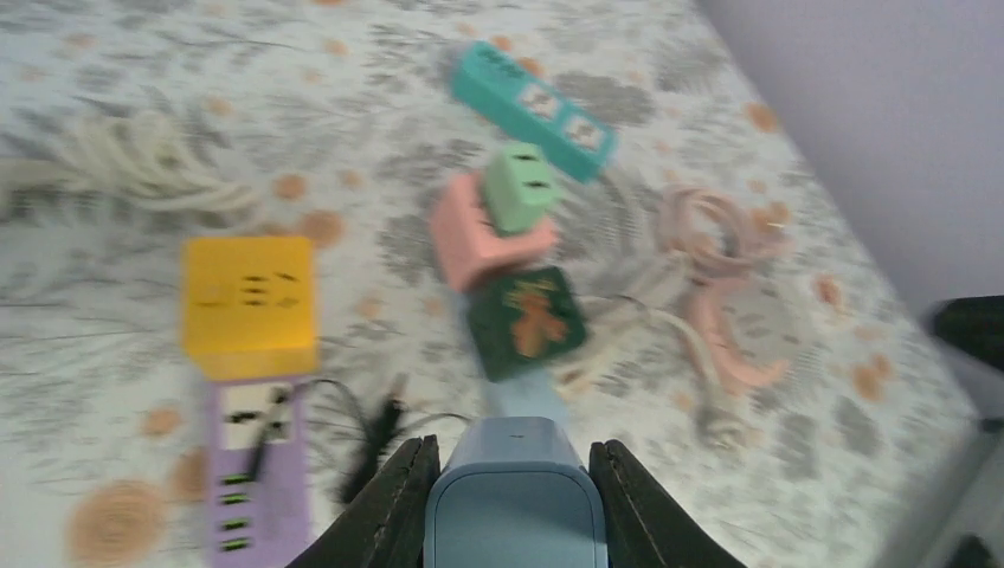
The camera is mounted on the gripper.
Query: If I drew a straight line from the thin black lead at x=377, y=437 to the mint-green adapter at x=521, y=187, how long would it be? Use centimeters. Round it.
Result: 18 cm
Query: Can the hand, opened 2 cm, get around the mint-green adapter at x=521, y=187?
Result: no
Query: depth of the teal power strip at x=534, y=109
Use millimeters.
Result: 456 mm
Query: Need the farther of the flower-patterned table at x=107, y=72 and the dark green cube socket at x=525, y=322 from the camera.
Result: the flower-patterned table
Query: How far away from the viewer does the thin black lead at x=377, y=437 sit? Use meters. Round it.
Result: 0.32 m
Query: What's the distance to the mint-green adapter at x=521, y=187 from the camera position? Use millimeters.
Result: 286 mm
